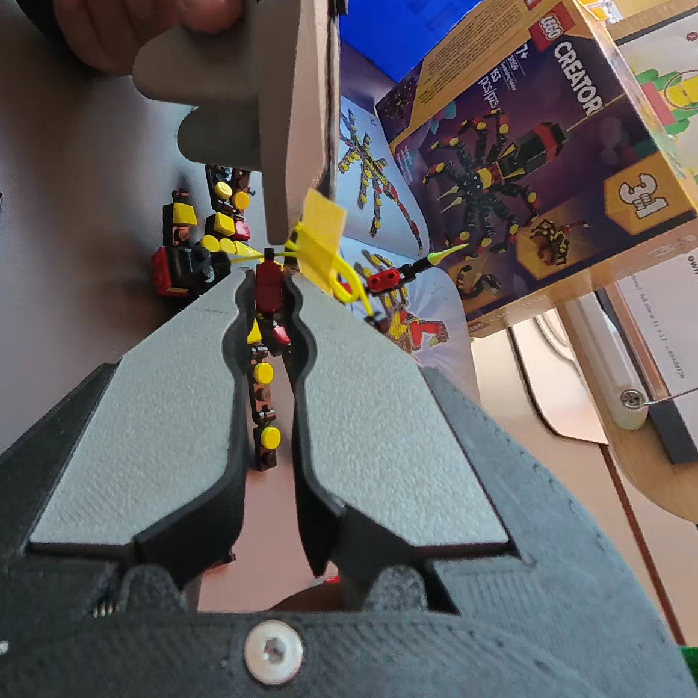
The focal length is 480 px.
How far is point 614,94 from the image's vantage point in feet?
0.89

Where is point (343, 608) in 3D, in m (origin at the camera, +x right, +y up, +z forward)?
(-0.004, -0.096, 0.189)

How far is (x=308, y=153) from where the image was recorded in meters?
0.13

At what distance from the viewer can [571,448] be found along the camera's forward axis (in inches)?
16.23

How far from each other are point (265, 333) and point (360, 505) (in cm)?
12.0

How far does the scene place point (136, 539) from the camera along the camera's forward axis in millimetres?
62

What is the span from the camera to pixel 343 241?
0.899 ft

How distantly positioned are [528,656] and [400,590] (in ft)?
0.05

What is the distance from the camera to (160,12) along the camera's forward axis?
15.6 cm

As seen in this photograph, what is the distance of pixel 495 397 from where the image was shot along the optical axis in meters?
0.35

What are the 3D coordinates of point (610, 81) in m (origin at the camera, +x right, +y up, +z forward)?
(0.133, 0.141, 0.272)

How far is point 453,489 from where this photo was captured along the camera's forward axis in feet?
0.25

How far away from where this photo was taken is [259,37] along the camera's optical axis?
122 millimetres

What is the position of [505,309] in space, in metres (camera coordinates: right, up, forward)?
(0.092, 0.025, 0.316)
